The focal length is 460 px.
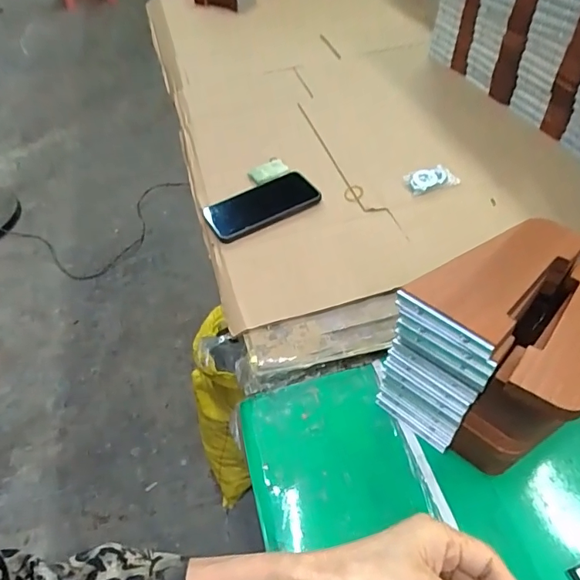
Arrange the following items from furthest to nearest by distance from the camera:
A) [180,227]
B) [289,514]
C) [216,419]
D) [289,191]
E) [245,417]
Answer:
1. [180,227]
2. [216,419]
3. [289,191]
4. [245,417]
5. [289,514]

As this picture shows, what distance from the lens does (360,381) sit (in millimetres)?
494

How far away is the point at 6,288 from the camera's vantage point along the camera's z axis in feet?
5.304

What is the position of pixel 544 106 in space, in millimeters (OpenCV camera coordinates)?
(417, -300, 756)

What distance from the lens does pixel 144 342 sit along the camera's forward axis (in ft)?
4.545

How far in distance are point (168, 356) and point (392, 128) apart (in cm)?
87.3

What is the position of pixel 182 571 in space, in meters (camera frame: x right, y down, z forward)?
(-0.065, 0.170, 0.279)

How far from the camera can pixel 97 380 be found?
133.5cm

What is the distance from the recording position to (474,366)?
33.8cm

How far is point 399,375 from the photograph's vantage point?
417 mm

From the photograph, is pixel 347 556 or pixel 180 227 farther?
pixel 180 227

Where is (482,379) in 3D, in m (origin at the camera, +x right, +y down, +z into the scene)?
(0.142, 0.066, 0.341)

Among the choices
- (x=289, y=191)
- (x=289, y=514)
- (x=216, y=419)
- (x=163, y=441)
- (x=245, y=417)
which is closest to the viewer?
(x=289, y=514)

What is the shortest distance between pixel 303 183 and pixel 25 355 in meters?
1.123

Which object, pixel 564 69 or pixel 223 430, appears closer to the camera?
pixel 564 69

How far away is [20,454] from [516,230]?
1247 millimetres

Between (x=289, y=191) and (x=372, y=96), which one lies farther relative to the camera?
(x=372, y=96)

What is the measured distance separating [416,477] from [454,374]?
12.2 cm

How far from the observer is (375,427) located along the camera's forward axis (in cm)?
45.0

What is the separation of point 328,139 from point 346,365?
71.8 centimetres

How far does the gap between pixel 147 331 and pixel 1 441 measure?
0.464m

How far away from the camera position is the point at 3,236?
1760 millimetres

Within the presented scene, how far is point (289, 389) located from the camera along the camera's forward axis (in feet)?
1.596
